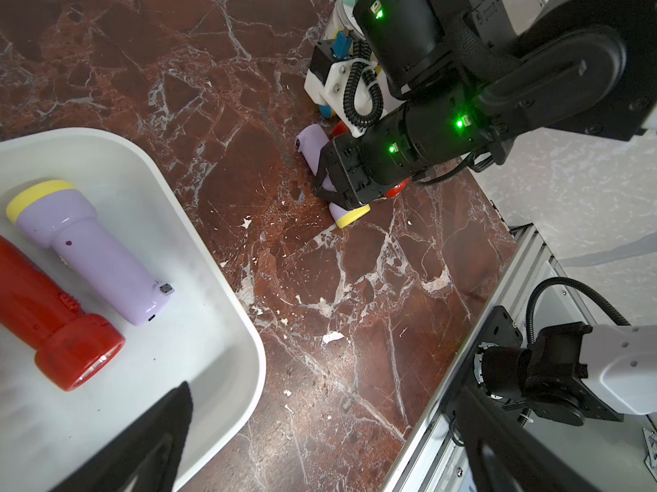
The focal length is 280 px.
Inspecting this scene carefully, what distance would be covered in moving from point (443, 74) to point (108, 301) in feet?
0.979

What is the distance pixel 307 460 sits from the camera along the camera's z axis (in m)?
0.282

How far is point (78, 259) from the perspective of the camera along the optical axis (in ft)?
0.674

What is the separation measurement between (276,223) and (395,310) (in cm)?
19.2

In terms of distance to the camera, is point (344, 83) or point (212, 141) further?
point (212, 141)

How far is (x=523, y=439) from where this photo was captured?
0.070m

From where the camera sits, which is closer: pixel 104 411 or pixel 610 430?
pixel 104 411

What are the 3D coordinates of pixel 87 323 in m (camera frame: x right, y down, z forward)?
(-0.175, 0.053, 0.196)

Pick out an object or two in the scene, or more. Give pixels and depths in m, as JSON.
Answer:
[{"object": "lavender flashlight", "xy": [93, 251], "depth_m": 0.210}, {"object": "red flashlight", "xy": [29, 306], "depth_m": 0.188}]

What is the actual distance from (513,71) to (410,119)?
2.99 inches

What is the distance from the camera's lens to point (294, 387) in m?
0.293

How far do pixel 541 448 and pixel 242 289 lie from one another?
10.45 inches

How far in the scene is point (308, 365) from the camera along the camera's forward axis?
305 millimetres

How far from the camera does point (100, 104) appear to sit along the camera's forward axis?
0.270m

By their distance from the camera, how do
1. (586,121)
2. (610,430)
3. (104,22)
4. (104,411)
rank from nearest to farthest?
(586,121) < (104,411) < (104,22) < (610,430)

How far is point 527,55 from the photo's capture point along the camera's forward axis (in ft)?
0.485

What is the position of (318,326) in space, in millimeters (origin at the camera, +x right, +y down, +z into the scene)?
(-13, 87, 320)

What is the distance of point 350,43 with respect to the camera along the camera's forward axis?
0.254m
